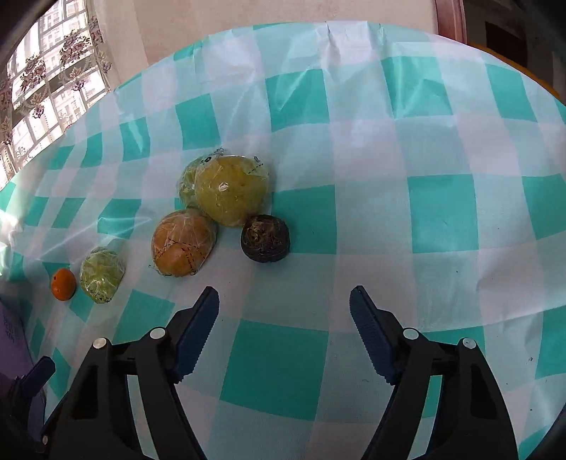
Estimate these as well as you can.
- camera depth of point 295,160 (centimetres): 17.8
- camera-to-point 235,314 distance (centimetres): 13.4
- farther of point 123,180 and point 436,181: point 123,180
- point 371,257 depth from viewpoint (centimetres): 14.3
